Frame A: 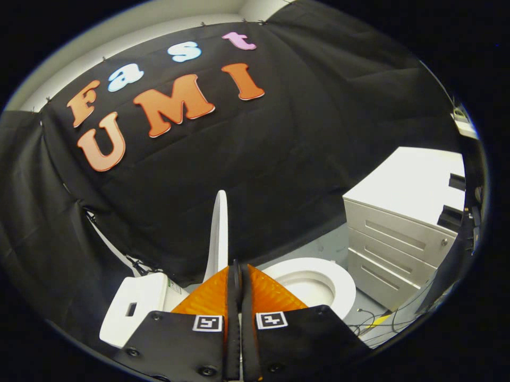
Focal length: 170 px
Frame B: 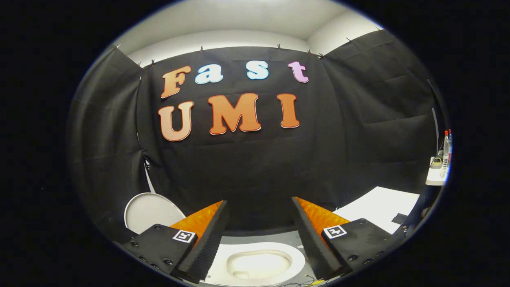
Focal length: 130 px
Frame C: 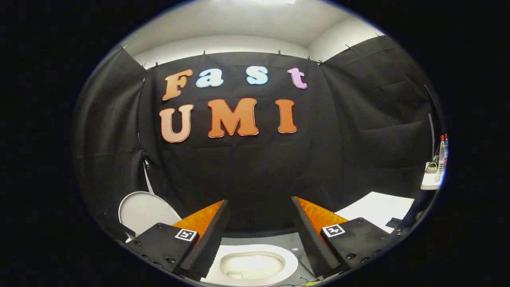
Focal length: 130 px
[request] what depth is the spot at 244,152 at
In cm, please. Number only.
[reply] 104.8
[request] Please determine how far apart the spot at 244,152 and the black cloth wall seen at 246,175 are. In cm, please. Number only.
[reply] 22.4
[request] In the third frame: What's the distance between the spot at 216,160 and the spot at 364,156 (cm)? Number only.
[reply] 133.6
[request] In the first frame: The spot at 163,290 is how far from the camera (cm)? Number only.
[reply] 40.1
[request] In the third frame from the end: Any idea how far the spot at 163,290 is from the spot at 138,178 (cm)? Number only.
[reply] 78.9
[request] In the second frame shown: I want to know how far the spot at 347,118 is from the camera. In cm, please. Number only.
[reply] 111.5
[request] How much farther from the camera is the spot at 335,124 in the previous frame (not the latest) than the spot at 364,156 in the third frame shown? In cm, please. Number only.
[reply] 22.2
